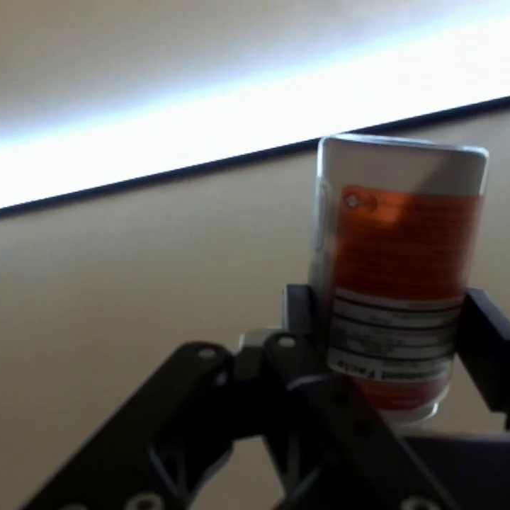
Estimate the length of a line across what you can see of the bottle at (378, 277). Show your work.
True size ≈ 4.3 cm
Endpoints: (311, 270), (465, 288)
Size in pixels = √((465 − 311)² + (288 − 270)²) = 155 px
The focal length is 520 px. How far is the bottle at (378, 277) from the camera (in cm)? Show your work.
Depth = focal length × true size ÷ size in pixels = 520 × 4.3 ÷ 155 = 14.4 cm
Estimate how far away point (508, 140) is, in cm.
51.6
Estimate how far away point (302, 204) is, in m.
0.552
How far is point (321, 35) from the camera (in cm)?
45.6
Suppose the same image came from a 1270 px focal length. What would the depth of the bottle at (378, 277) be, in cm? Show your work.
Depth = focal length × true size ÷ size in pixels = 1270 × 4.3 ÷ 155 = 35.2 cm
